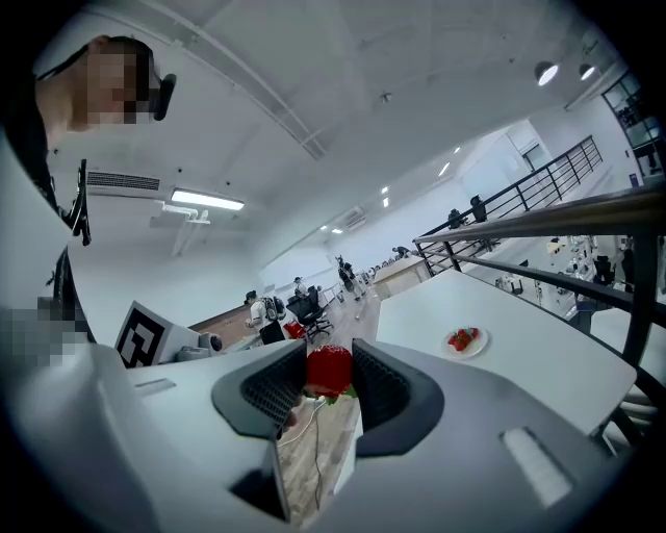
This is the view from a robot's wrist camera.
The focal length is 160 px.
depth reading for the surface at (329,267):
6.4 m
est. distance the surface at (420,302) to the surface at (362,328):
2.3 m
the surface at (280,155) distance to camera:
2.4 m
